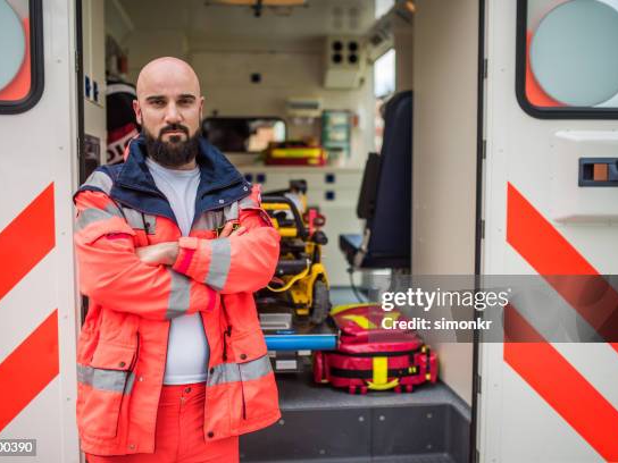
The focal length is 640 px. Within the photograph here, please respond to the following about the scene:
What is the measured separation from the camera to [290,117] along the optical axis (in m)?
8.20

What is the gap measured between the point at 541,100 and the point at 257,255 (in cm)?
146

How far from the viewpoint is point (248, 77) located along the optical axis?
320 inches

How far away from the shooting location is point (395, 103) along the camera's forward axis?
12.9 ft

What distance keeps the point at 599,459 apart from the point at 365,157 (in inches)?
235

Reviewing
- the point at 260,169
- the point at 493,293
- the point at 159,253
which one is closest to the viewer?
the point at 159,253

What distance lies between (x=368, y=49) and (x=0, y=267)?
20.4 feet

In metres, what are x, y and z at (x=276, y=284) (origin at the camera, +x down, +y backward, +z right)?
(0.28, -3.47, -0.17)

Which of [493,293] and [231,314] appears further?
[493,293]

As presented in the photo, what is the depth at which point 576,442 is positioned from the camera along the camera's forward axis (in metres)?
2.66

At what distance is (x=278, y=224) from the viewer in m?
3.51

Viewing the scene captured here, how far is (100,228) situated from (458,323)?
1.68 m

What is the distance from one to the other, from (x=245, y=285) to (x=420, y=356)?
5.83ft

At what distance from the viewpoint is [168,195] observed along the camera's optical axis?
189cm

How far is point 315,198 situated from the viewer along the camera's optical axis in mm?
7211

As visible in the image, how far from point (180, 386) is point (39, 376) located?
920 mm

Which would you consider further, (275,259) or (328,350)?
(328,350)

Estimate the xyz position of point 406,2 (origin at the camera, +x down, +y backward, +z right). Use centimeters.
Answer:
(-186, -523, 79)

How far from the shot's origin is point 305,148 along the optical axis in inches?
294

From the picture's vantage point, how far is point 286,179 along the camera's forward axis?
7159 mm

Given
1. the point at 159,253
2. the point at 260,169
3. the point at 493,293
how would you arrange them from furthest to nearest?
1. the point at 260,169
2. the point at 493,293
3. the point at 159,253

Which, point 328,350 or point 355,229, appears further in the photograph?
point 355,229

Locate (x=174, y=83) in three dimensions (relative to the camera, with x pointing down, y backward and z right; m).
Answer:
(-0.41, -1.78, -0.37)
